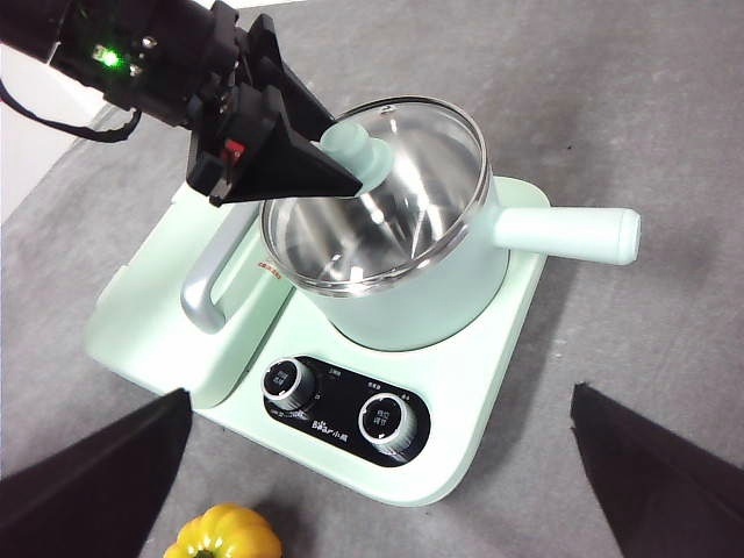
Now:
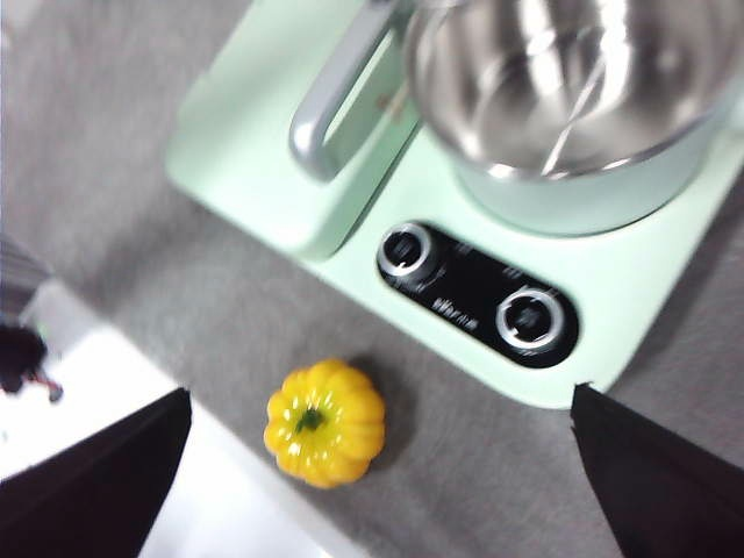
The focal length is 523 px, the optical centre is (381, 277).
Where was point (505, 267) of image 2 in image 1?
[368, 382]
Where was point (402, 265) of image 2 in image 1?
[282, 393]
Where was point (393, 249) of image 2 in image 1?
[273, 379]
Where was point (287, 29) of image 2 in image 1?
[192, 225]
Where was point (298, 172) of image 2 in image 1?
[196, 329]
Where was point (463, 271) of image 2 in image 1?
[334, 390]
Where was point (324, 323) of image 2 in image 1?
[228, 473]
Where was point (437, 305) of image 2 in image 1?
[314, 426]
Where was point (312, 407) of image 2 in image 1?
[203, 549]
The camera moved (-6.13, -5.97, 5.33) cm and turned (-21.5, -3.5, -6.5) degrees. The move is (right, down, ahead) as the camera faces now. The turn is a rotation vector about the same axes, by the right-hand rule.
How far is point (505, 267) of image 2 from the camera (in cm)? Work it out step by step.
Match in image 1: (368, 382)
Lens distortion: small
Corrected for the turn = (368, 382) rotated by (21.5, 3.5, 6.5) degrees = (400, 183)
Disparity in x = 400 - 505 = -105 px
Pixels from centre = 400 - 381 = 19 px
Depth = (focal length · move right - pixels from centre · move ahead) / disparity = (523 · (-6.13) - 19 · 5.33) / (-105) = (-3205.99 - 101.27) / (-105) = -3307.26 / (-105) = 31.5 cm
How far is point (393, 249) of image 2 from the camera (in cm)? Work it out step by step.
Match in image 1: (273, 379)
Lens distortion: small
Corrected for the turn = (273, 379) rotated by (21.5, 3.5, 6.5) degrees = (307, 170)
Disparity in x = 307 - 393 = -86 px
Pixels from centre = 307 - 381 = -74 px
Depth = (focal length · move right - pixels from centre · move ahead) / disparity = (523 · (-6.13) - (-74) · 5.33) / (-86) = (-3205.99 - (-394.42)) / (-86) = -2811.57 / (-86) = 32.7 cm
